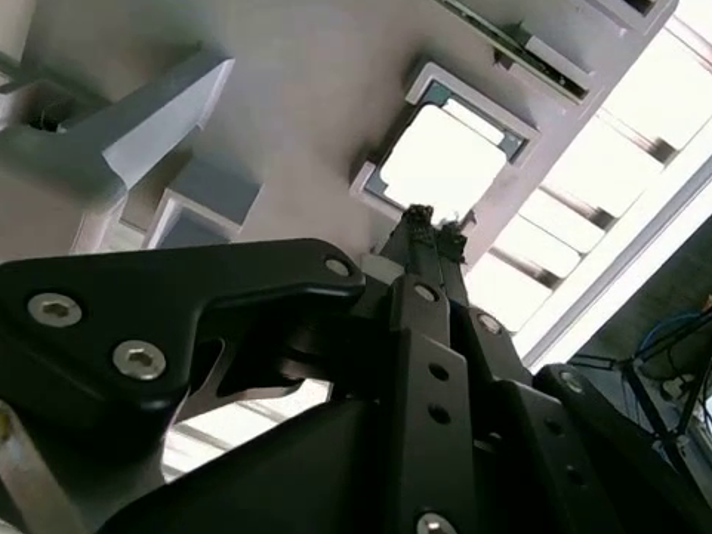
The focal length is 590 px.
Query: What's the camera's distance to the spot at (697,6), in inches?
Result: Around 9.2 inches.
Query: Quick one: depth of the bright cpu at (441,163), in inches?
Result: Around 9.8 inches.
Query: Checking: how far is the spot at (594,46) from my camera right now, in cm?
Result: Around 23.6 centimetres.
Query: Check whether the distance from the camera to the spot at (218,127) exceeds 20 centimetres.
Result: Yes.
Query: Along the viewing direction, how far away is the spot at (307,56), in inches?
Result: Around 9.6 inches.
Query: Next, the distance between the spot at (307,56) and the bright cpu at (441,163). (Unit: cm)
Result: Around 7.0 centimetres.
